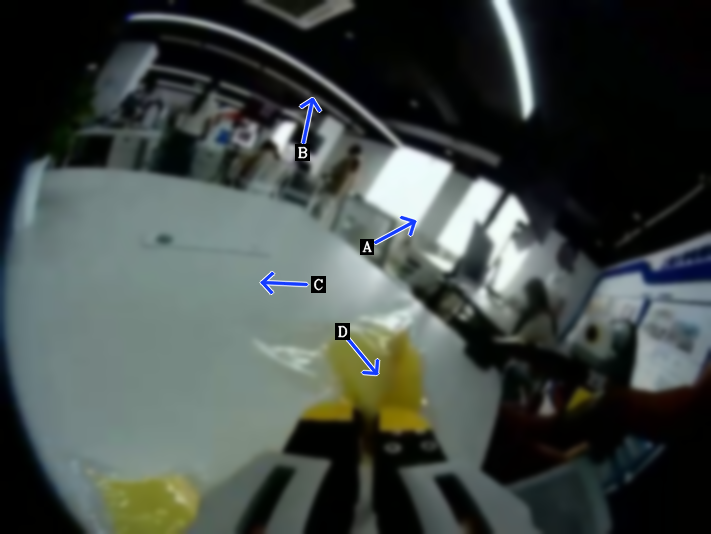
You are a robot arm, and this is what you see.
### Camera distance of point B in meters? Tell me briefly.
About 3.85 meters from the camera.

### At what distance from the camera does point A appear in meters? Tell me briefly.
Approximately 4.40 meters.

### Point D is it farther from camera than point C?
No

